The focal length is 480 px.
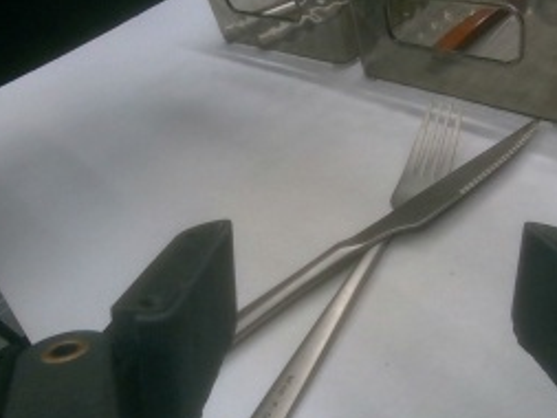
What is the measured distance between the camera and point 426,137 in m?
0.264

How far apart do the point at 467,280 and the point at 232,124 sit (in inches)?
7.87

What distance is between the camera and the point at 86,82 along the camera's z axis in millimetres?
454

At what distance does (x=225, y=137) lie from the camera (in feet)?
1.065

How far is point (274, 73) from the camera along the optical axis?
1.209 feet

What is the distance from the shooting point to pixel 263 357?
0.644ft

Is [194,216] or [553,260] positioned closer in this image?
[553,260]

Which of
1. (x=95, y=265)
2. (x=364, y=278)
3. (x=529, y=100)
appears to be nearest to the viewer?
(x=364, y=278)

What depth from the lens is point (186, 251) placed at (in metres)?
0.089

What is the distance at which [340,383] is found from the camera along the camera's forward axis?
0.585 ft

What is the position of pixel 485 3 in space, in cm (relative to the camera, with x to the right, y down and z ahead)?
(9.9, -9.9, 22.2)

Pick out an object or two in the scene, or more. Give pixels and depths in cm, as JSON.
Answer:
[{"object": "fork", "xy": [351, 295], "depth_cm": 20.0}, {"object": "knife", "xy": [392, 221], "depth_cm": 21.9}]

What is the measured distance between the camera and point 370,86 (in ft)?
1.039

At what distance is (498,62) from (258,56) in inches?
8.29

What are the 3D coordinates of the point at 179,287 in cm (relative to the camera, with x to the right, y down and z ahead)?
(-1.5, 1.2, 7.7)

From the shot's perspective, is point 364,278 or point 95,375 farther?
point 364,278

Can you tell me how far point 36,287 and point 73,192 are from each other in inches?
3.05

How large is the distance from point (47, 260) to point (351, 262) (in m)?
0.178
